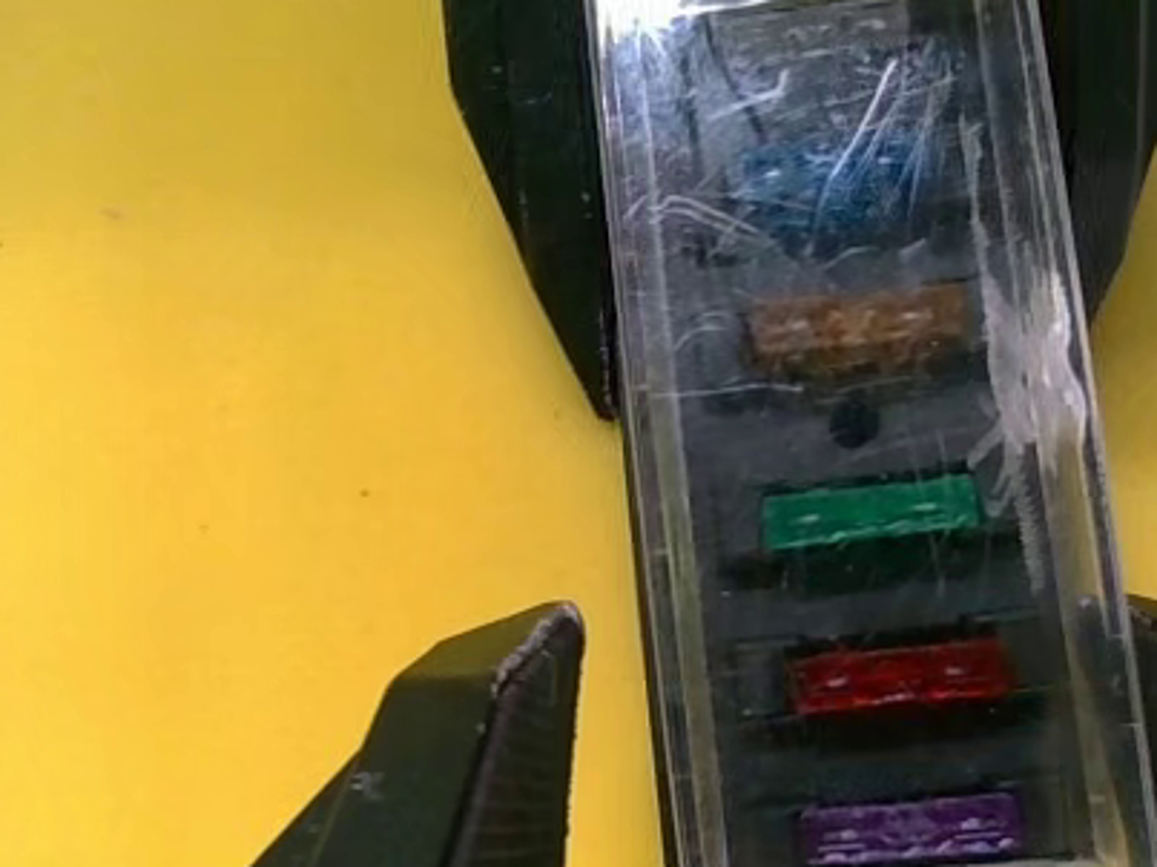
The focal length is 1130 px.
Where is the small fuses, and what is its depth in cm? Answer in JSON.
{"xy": [874, 509], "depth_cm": 9.9}
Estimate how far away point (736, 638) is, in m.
0.10
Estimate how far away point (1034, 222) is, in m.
0.10
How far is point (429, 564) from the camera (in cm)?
13.5
